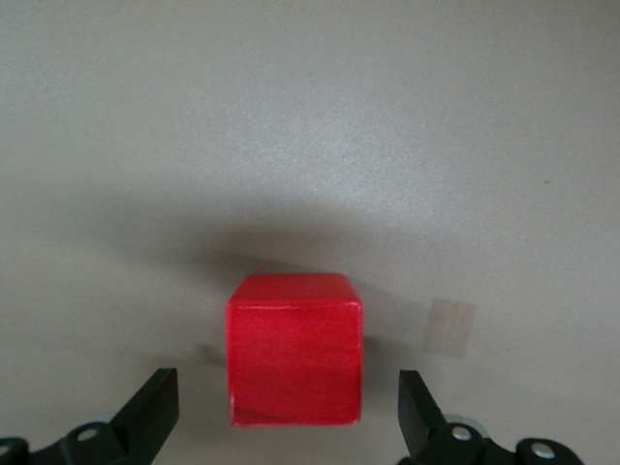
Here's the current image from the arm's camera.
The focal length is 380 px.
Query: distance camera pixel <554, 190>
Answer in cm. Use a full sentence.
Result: Pixel <554, 190> sits 18.6 cm from the camera.
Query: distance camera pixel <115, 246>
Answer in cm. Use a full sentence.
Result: Pixel <115, 246> sits 18.1 cm from the camera.
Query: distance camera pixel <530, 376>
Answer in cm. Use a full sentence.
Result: Pixel <530, 376> sits 19.7 cm from the camera.
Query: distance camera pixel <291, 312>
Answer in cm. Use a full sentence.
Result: Pixel <291, 312> sits 14.0 cm from the camera.
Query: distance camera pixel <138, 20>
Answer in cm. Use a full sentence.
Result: Pixel <138, 20> sits 17.0 cm from the camera.
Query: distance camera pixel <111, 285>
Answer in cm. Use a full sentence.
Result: Pixel <111, 285> sits 18.3 cm from the camera.
